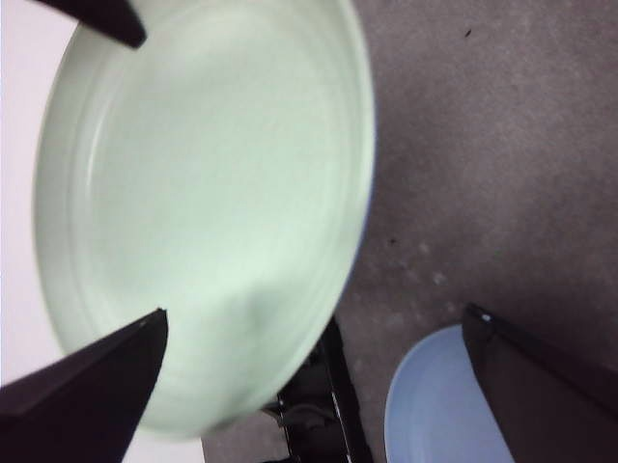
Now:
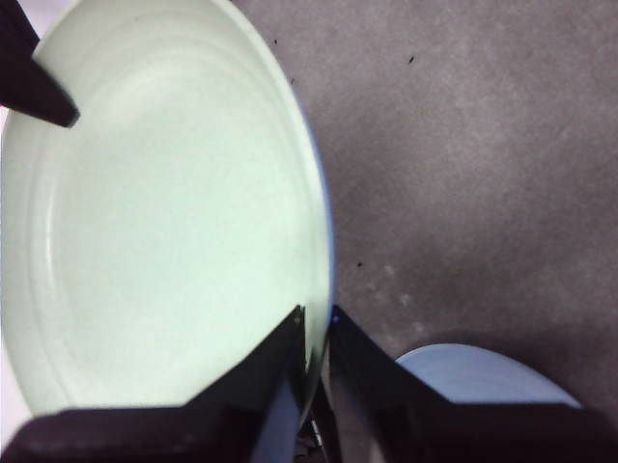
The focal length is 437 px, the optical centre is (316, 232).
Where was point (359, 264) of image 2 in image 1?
[392, 241]
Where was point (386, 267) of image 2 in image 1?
[421, 245]
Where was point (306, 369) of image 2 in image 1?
on the gripper
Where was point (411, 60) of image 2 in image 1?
[468, 33]
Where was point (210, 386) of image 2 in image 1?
on the gripper
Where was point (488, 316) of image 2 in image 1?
[525, 300]
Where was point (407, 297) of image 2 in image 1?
[440, 276]
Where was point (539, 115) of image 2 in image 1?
[601, 96]
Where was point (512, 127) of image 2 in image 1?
[571, 108]
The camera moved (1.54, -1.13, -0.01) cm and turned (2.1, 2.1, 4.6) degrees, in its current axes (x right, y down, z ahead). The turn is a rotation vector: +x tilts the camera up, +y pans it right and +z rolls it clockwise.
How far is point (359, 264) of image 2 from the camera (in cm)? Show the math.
In image 1: (392, 241)
Lens distortion: small
Without the rotation = (392, 241) rotated by (-2.1, -2.1, -4.6) degrees = (377, 251)
Parallax in x = 377 - 359 = 18 px
Pixels from centre = 377 - 316 = 61 px
Depth = (focal length * move right - pixels from centre * move ahead) / parallax = (437 * 1.54 - 61 * (-0.01)) / 18 = (672.98 - (-0.61)) / 18 = 673.59 / 18 = 37.4 cm
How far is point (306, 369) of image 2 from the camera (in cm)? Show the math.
In image 1: it moves with the camera, so can't triangulate
Depth by eye ~ 12.3 cm
